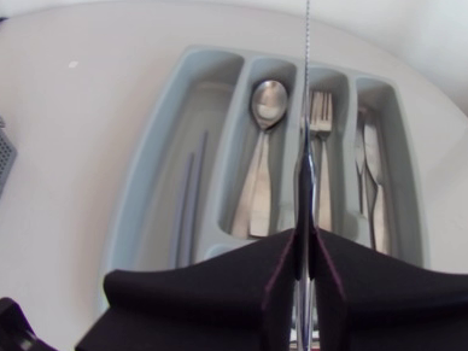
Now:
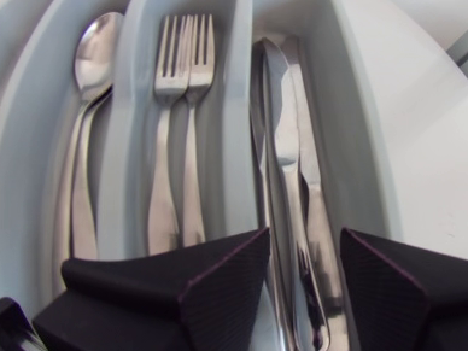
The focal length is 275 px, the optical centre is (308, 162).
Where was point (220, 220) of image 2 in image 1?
[339, 190]
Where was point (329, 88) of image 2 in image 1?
[392, 139]
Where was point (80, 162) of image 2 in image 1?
[260, 156]
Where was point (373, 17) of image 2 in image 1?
[420, 97]
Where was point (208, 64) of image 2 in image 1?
[328, 120]
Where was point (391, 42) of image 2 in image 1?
[431, 115]
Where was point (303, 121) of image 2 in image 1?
[377, 155]
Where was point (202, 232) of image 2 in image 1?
[327, 197]
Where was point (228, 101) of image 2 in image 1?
[345, 142]
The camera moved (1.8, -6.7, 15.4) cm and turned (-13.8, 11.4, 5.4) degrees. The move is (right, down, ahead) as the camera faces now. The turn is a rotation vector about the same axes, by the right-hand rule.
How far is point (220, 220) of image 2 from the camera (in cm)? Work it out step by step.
In image 1: (339, 190)
Lens distortion: too large to triangulate
Depth ~ 12.6 cm
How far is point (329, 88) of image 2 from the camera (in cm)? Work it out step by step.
In image 1: (392, 139)
Lens distortion: small
Without the rotation = (392, 139) rotated by (13.8, -11.4, -5.4) degrees = (332, 66)
Parallax in y = 66 - 88 = -22 px
Pixels from centre = 66 - 162 = -96 px
Depth = (focal length * move down - pixels from centre * move ahead) / parallax = (275 * (-6.7) - (-96) * 15.4) / (-22) = (-1842.5 - (-1478.4)) / (-22) = -364.1 / (-22) = 16.6 cm
